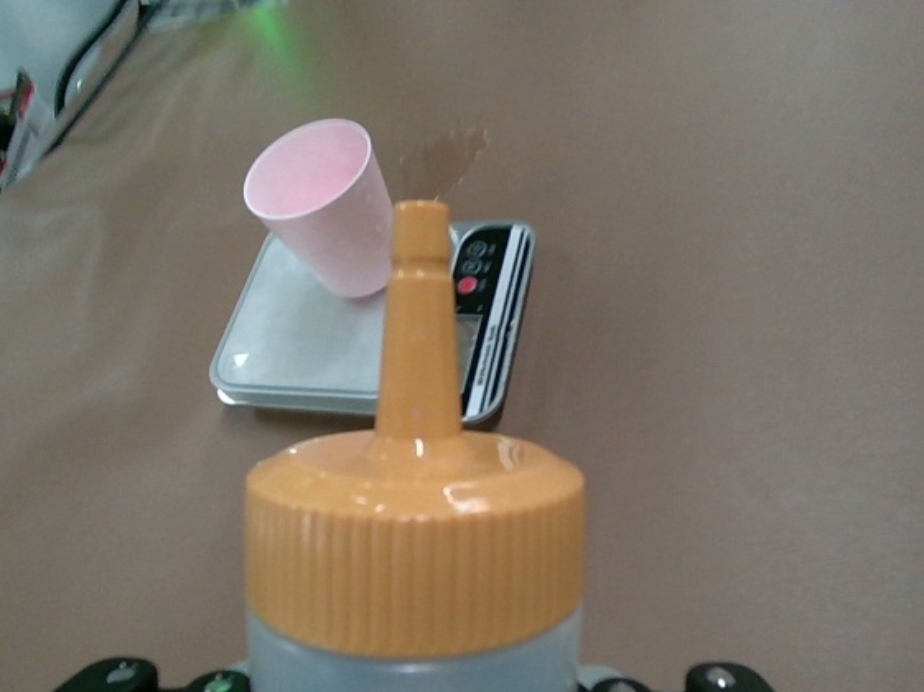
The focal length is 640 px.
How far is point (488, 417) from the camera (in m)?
0.383
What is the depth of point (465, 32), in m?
0.578
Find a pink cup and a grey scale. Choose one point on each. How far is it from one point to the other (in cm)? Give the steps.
Pink cup: pixel (326, 205), depth ≈ 32.8 cm
Grey scale: pixel (298, 346), depth ≈ 40.6 cm
Offset in the image plane ≈ 7.6 cm
Depth offset = 40.6 − 32.8 = 7.8 cm
Total distance = √(offset in the image plane² + depth offset²) = √(7.6² + 7.8²) = 10.9 cm
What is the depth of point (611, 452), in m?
0.352
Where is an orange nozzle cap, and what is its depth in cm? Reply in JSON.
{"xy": [414, 546], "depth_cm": 7.8}
